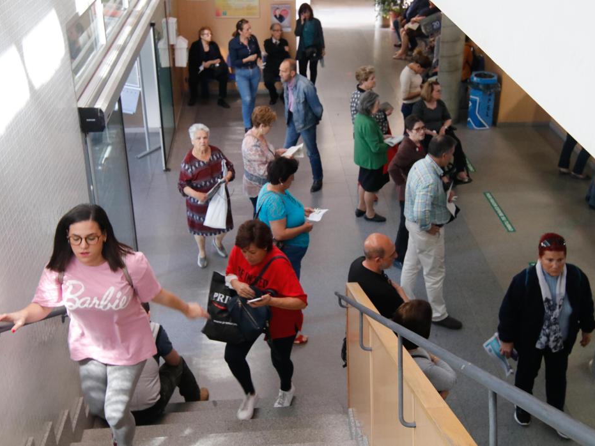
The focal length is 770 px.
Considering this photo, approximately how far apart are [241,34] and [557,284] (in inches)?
315

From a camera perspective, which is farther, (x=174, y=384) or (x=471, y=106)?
(x=471, y=106)

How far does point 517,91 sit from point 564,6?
33.9ft

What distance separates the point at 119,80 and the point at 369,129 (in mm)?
2828

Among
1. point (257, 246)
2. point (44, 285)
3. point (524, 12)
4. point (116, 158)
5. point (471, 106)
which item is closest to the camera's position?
point (524, 12)

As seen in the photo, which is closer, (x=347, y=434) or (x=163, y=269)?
(x=347, y=434)

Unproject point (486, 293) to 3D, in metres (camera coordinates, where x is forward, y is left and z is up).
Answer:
(7.53, -1.86, -0.70)

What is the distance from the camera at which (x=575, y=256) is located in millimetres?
8148

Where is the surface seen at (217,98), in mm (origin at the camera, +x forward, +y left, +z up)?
(14054, 1443, 2251)

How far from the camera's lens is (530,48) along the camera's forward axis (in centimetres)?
288

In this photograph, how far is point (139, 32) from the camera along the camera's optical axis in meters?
8.54

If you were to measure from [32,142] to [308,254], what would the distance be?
430 centimetres

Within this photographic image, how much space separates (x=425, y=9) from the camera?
54.7 feet

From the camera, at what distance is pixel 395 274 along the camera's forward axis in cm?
791

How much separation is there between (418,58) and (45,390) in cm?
720

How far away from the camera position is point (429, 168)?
20.7ft

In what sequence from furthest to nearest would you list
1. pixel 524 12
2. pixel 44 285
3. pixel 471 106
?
pixel 471 106, pixel 44 285, pixel 524 12

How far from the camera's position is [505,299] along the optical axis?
5.22m

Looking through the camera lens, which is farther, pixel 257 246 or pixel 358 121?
pixel 358 121

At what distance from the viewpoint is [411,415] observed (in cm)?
347

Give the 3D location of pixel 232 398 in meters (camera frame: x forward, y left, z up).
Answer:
(6.15, 0.52, -1.39)

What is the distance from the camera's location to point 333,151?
11.5 meters

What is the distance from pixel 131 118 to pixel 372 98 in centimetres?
437
